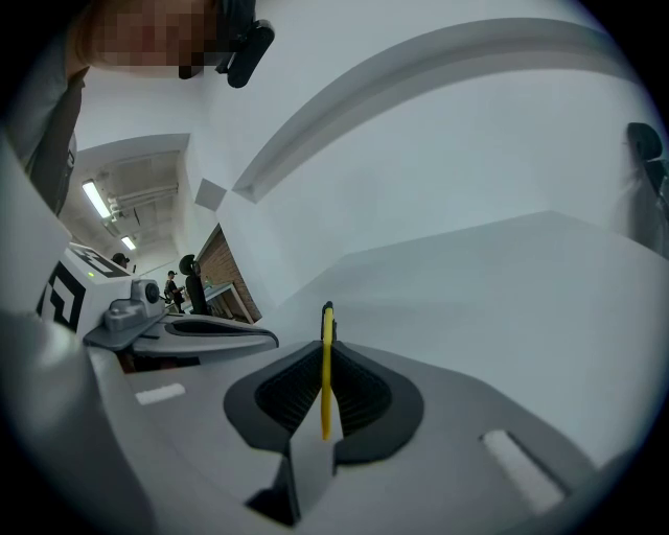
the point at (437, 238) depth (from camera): 52 cm
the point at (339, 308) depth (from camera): 36 cm
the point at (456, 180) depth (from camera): 44 cm
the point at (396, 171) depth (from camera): 55 cm
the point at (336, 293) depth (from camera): 45 cm
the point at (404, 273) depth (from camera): 39 cm
